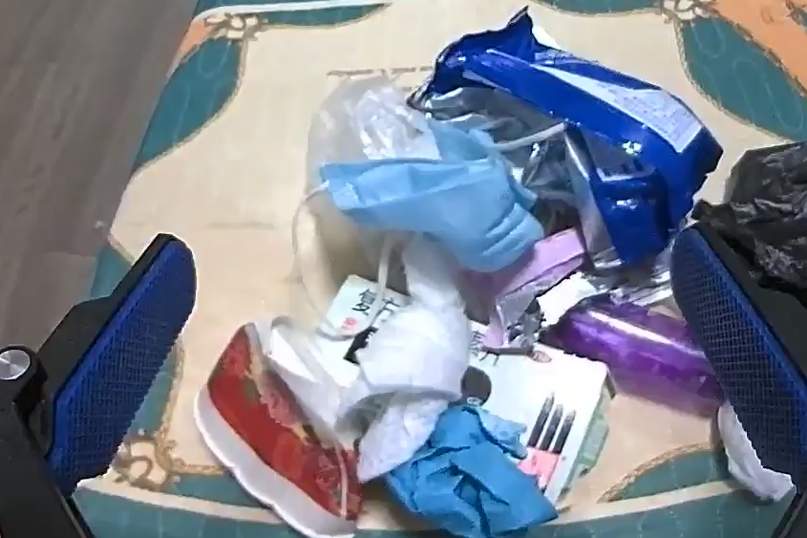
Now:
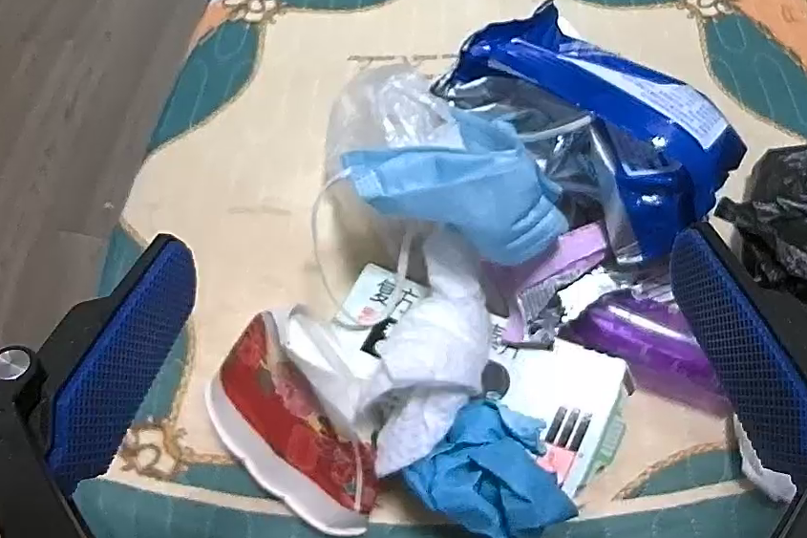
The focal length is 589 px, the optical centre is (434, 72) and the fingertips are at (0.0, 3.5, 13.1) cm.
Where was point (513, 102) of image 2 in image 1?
[489, 112]
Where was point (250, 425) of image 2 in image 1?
[237, 435]
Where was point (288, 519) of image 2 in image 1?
[277, 527]
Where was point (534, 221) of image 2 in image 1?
[508, 228]
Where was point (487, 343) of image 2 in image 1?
[467, 350]
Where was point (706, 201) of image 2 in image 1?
[682, 204]
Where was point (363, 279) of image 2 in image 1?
[345, 289]
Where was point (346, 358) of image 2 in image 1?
[328, 367]
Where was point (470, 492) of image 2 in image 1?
[450, 495]
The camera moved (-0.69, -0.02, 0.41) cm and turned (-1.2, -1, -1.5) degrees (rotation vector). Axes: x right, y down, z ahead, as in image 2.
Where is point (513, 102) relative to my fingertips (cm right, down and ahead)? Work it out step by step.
Same point in image 1: (489, 112)
Lens distortion: small
With the camera's turn undone = (489, 112) rotated by (1.2, 1, 1.5) degrees = (498, 101)
Disparity in x = 498 − 513 = -15 px
Pixels from centre = 498 − 434 = 64 px
Depth = (focal length × move right − pixels from centre × move ahead) ÷ disparity = (589 × (-0.69) − 64 × 0.41) ÷ (-15) = (-406.41 − 26.24) ÷ (-15) = -432.65 ÷ (-15) = 28.8 cm
Right of the camera = (x − centre x) × depth ÷ focal length = (513 − 434) × 28.8 ÷ 589 = 3.9 cm
Down from the camera = (y − centre y) × depth ÷ focal length = (102 − 72) × 28.8 ÷ 589 = 1.5 cm
From the fingertips = (right, down, depth) − fingertips = (3.9, 1.5, 28.8) − (0.0, 3.5, 13.1) = (3.9, -2.0, 15.7) cm
Between the fingers? no
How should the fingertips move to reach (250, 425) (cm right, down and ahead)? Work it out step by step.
Same point in image 1: (237, 435)
Lens distortion: too large to triangulate
Depth ≈ 20.4 cm
Right of the camera ≈ -7.6 cm
Down from the camera ≈ 14.7 cm
From the fingertips = (right, down, depth) − fingertips = (-7.6, 14.7, 20.4) − (0.0, 3.5, 13.1) = (-7.6, 11.2, 7.3) cm
Between the fingers? no
